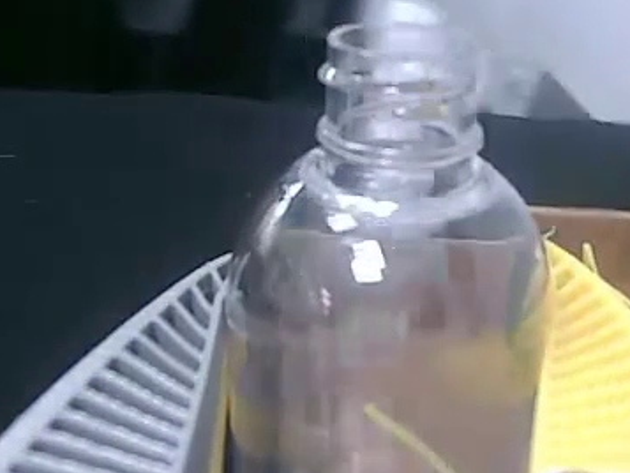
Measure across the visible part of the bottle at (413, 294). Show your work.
Real size ≈ 4.1 cm
Edge pixels: (230, 294), (544, 294)
Size in the image = 544 - 230 = 314 px
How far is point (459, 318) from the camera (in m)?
0.095
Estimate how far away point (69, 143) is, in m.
0.420
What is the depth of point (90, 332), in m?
0.307
